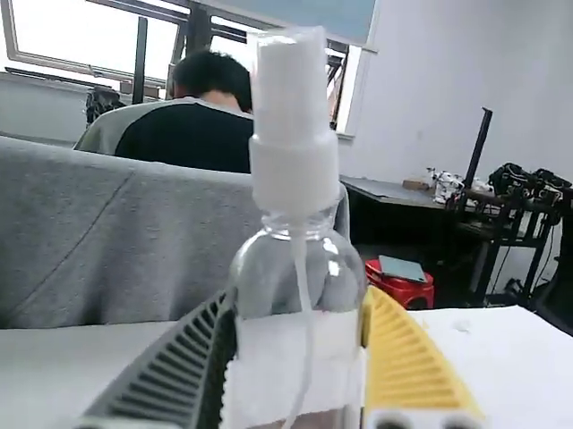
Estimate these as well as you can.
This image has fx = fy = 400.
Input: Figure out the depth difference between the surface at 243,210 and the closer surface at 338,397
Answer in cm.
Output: 33.2 cm
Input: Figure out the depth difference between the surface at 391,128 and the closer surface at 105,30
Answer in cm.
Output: 46.5 cm
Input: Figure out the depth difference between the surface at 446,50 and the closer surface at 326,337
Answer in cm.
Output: 197.5 cm
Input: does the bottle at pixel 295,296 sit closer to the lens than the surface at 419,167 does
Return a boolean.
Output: true
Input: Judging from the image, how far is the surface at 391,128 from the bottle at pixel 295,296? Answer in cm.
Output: 215.2 cm
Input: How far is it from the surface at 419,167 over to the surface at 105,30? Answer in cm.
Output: 164.9 cm
